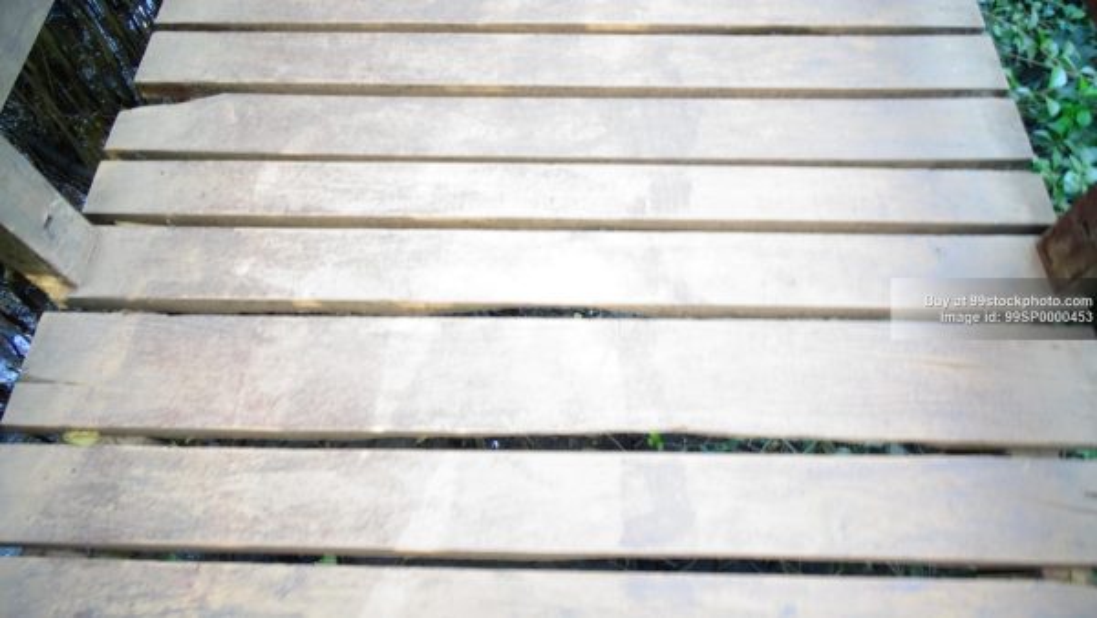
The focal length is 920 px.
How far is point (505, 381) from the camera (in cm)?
107.9
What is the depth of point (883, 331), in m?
1.095
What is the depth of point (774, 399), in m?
1.061
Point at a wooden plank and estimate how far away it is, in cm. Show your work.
Pixel: (531, 271)
Edges: (92, 271), (1035, 271)
Span in pixels = 1035 - 92 = 943 px
Real span ≈ 117.0 cm
Distance = focal length · real span / span in pixels = 920 · 117.0 / 943 = 114.1 cm
